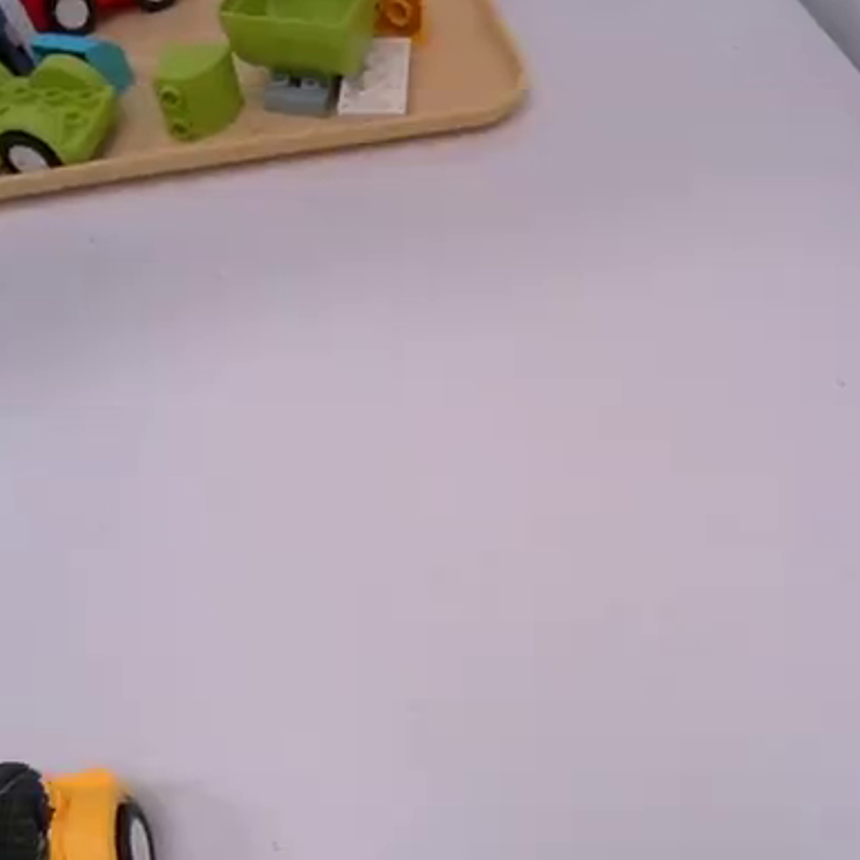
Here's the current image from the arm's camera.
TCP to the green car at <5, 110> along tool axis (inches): 14.1
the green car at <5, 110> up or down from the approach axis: up
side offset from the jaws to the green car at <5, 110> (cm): left: 21.1
